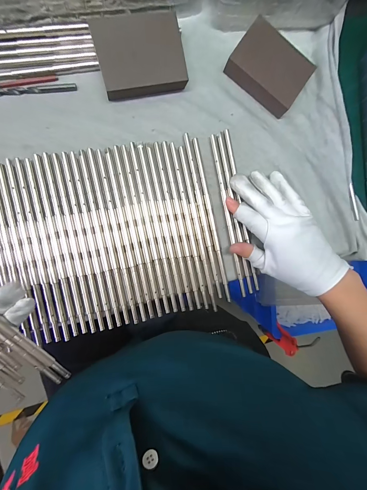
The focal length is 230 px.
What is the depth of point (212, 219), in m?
0.29
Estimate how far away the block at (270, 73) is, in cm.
29.5
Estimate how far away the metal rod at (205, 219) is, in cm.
29.2
